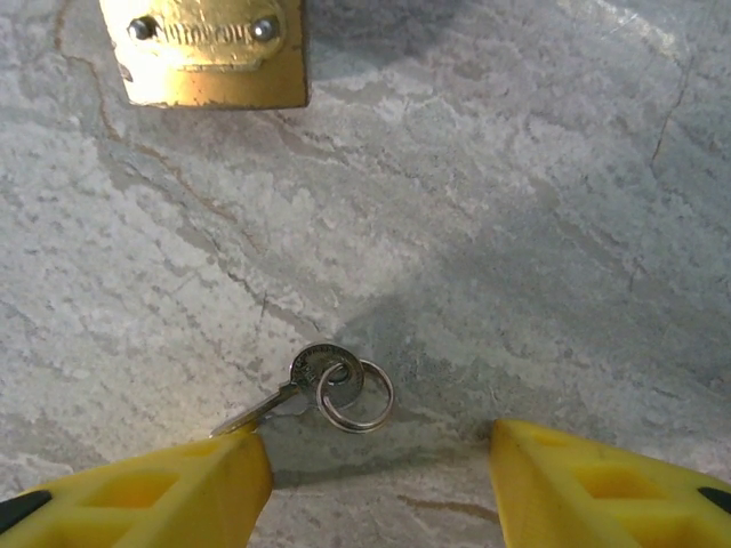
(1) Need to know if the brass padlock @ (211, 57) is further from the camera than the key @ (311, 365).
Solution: no
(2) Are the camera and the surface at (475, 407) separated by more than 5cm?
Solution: yes
